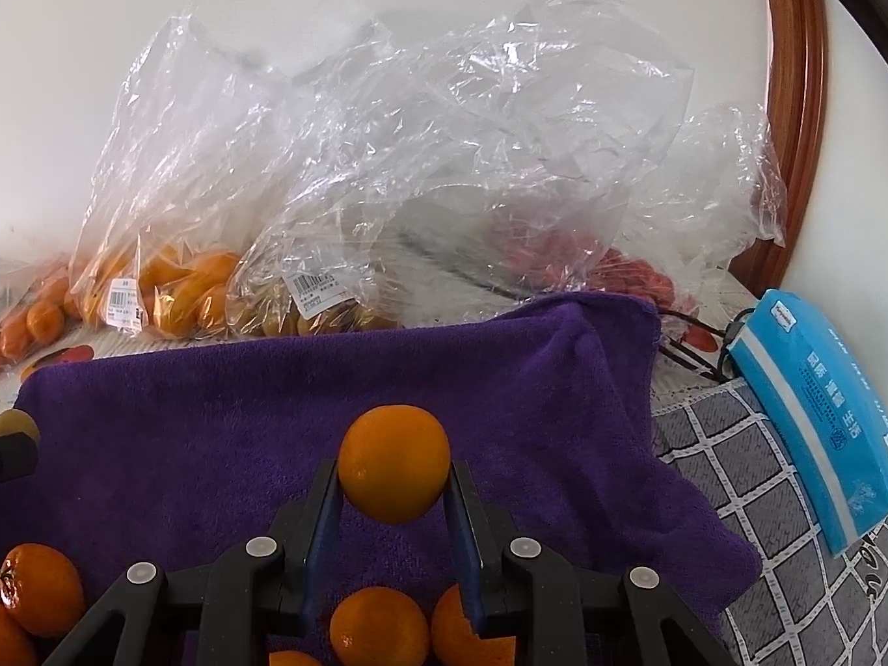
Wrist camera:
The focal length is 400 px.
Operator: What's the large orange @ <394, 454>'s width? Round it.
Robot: About 0.03 meters
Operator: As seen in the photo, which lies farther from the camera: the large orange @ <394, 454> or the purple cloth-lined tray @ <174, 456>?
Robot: The purple cloth-lined tray
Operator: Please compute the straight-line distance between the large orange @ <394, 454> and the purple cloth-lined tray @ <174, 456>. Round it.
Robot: About 0.14 meters
